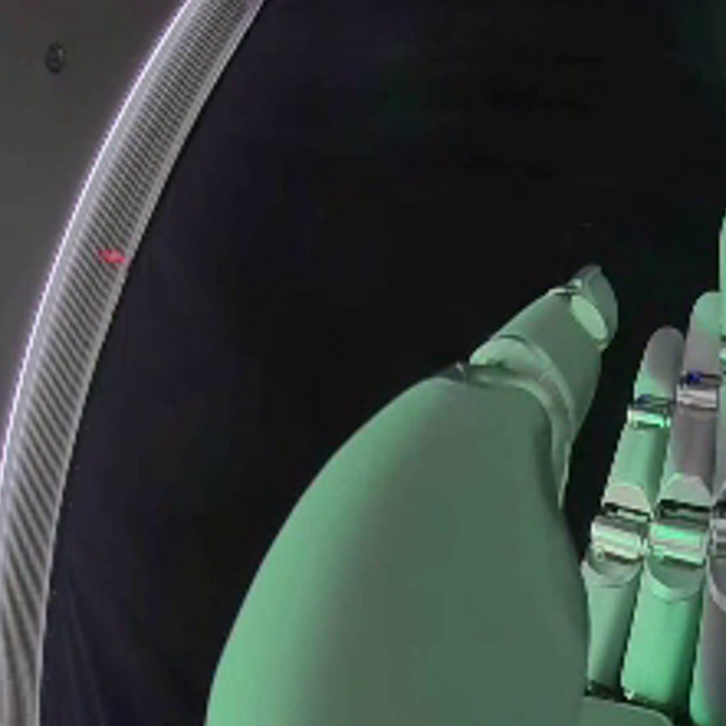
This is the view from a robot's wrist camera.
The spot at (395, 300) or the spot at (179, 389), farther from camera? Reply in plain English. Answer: the spot at (179, 389)
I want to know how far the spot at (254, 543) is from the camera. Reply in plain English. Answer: The depth is 75.9 centimetres.
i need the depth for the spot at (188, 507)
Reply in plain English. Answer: I'd estimate 87.6 centimetres.
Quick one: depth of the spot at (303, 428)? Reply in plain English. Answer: The camera is 76.0 centimetres from the spot at (303, 428).
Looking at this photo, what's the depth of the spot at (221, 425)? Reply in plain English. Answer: I'd estimate 87.5 centimetres.
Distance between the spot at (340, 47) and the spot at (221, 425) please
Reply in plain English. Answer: About 74.3 centimetres apart.
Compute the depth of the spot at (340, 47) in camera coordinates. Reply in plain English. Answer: Close to 104.8 centimetres.
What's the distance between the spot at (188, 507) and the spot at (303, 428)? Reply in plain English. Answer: About 30.9 centimetres, straight-line.
